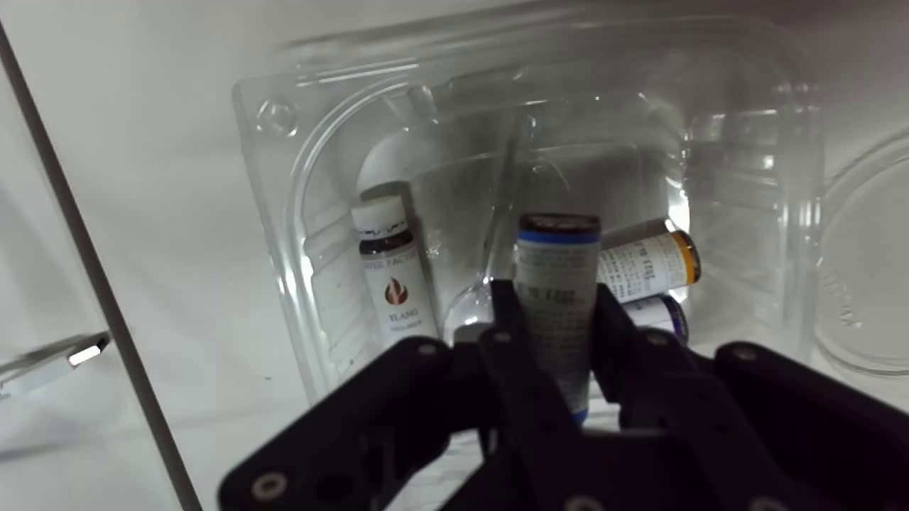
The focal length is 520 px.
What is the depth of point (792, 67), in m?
0.215
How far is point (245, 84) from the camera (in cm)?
21.6
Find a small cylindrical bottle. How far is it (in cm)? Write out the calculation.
Pixel: (389, 253)
Endpoints: (365, 278), (421, 264)
Span in the image = √((421 - 365)² + (278 - 264)²) = 58 px
True span ≈ 2.4 cm
Depth = focal length × true span / span in the image = 520 × 2.4 / 58 = 21.5 cm
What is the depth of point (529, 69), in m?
0.215
